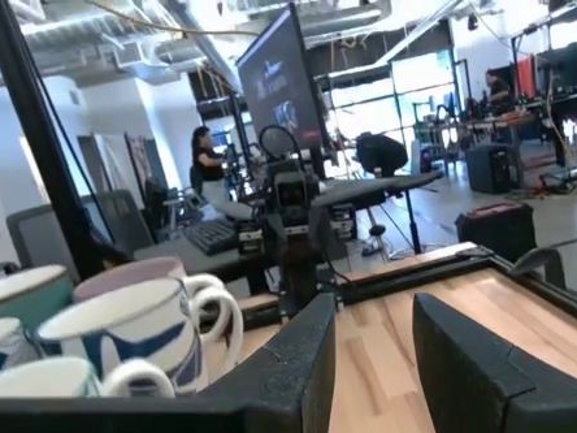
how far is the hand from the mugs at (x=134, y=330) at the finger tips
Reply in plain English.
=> The mugs at (x=134, y=330) lies roughly 17.6 centimeters from the fingertips.
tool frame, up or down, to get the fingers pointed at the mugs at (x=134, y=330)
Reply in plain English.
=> In the end effector's frame, the vertical direction toward the mugs at (x=134, y=330) is down.
